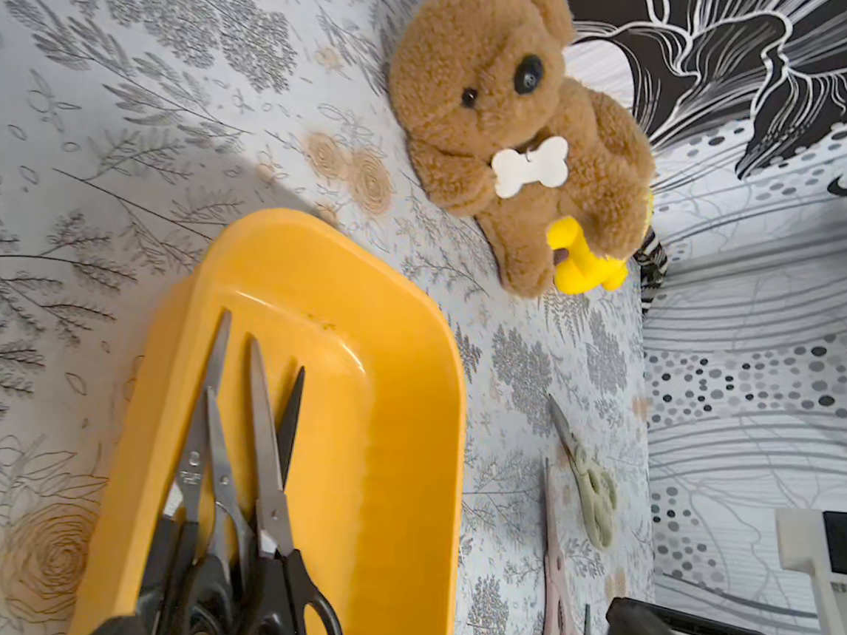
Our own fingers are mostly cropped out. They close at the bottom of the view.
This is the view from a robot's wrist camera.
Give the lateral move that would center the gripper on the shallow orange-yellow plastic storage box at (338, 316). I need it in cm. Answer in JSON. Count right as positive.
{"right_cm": -1.7}

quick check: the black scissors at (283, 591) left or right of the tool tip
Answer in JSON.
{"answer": "left"}

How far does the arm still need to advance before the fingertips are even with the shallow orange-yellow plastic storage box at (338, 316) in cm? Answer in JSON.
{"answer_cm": 19.5}

